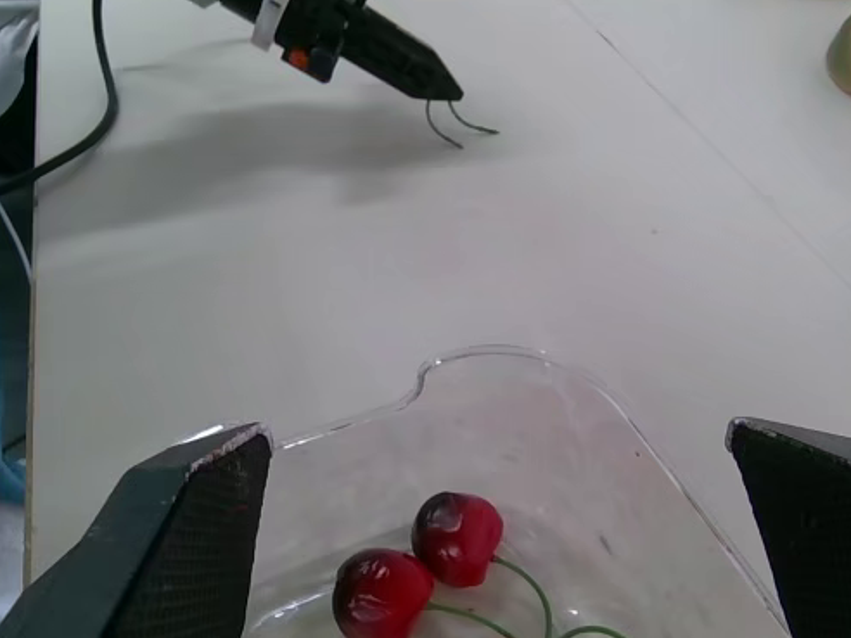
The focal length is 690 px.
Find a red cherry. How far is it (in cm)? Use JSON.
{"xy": [384, 588], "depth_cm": 21.1}
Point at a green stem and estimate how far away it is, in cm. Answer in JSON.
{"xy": [497, 561], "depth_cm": 23.8}
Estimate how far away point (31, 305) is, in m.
0.31
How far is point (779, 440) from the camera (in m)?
0.09
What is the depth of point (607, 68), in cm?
46.8
